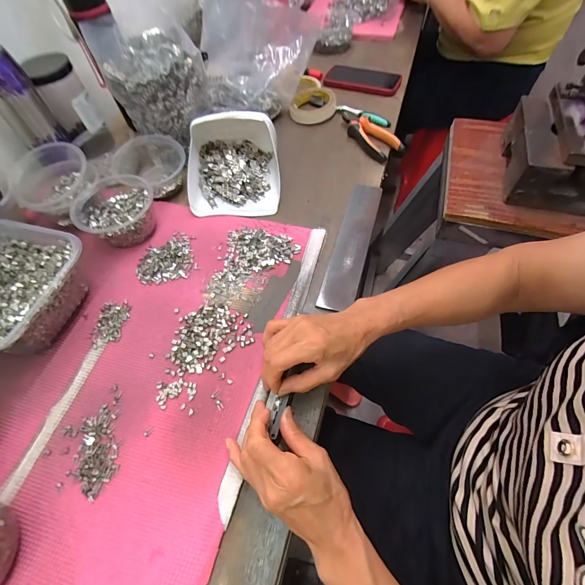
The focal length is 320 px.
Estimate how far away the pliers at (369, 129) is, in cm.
61.0
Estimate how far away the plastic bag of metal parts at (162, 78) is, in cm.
54.0
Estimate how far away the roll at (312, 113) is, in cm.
66.8
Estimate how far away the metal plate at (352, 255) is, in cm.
48.1
